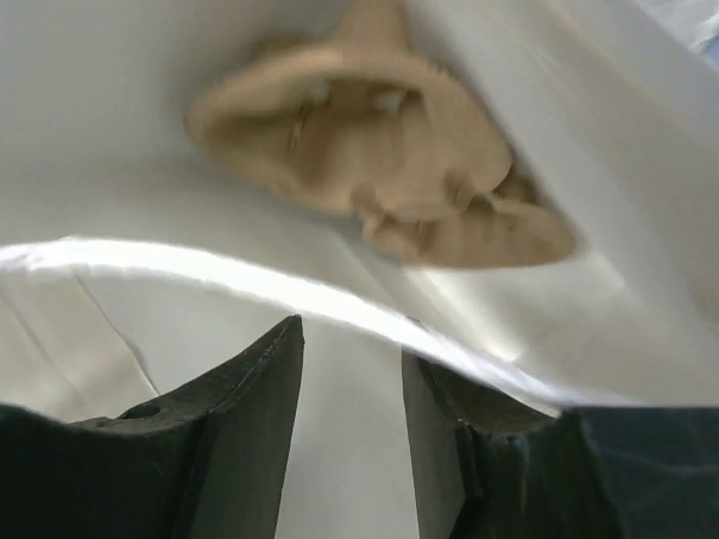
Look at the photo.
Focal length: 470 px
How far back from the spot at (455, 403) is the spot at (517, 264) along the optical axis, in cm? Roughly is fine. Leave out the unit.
26

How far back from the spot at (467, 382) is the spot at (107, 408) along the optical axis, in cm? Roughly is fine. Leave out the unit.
28

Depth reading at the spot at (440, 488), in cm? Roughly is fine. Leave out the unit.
7

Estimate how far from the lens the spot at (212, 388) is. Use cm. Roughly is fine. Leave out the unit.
9

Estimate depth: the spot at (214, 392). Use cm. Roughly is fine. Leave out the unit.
9

